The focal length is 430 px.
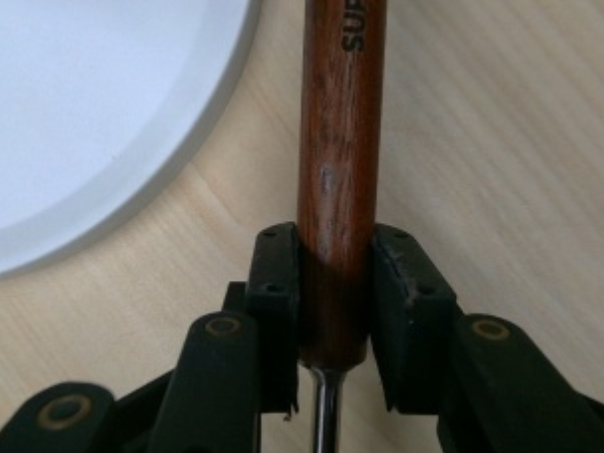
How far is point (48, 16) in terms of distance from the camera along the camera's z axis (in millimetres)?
126

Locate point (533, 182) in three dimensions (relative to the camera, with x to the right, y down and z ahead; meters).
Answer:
(0.069, -0.013, 0.131)

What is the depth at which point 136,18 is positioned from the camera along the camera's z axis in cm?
12.5

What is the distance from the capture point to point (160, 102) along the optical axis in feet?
0.406

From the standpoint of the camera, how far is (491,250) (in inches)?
5.13

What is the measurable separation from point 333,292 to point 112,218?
0.241ft

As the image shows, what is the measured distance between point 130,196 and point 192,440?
0.293 feet

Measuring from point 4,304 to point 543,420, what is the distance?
147 mm

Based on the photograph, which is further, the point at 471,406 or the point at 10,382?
the point at 10,382

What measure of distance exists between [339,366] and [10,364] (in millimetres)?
110

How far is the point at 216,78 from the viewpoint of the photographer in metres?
0.122

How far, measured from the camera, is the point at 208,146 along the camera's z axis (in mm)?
133

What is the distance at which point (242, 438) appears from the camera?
0.156 feet

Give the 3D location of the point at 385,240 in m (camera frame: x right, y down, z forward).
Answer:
(0.017, 0.003, 0.087)

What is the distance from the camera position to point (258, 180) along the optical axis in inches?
5.22

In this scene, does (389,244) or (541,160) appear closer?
(389,244)

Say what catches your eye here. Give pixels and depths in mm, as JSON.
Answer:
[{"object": "brown wooden handle", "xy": [341, 174], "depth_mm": 86}]

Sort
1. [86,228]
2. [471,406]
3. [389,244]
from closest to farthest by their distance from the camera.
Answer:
[471,406]
[389,244]
[86,228]
